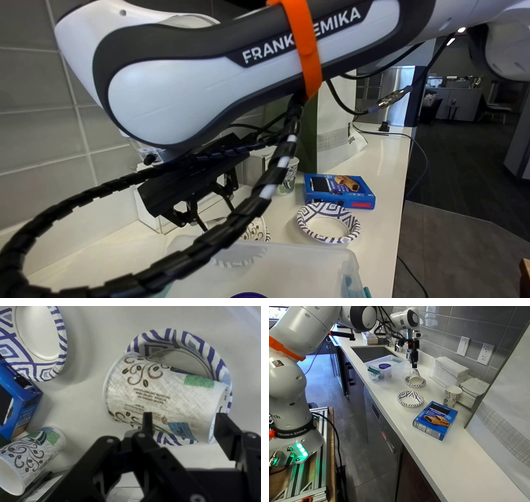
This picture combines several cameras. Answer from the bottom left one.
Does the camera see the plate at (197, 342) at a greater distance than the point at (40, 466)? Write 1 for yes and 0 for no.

0

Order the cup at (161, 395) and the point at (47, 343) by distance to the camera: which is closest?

the cup at (161, 395)

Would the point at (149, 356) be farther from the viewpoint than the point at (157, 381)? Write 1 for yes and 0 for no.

1

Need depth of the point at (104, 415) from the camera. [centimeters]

35.2 centimetres

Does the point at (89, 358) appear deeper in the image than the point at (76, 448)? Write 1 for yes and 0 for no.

0

